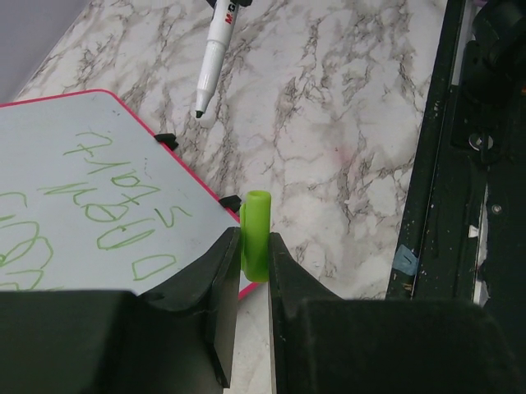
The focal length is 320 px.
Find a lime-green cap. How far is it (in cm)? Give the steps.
Location: (255, 213)
Endpoints: (253, 281), (256, 191)
Apparent span = √((256 − 253)² + (281 − 191)²) = 90 px
Actual span ≈ 4.1 cm
Depth = focal length × actual span / apparent span = 320 × 4.1 / 90 = 14.6 cm
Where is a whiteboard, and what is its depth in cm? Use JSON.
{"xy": [101, 209], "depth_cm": 36.8}
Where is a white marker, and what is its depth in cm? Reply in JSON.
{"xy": [225, 12], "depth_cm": 13.2}
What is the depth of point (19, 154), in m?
0.391
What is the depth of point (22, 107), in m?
0.452
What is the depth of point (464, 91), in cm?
46.3
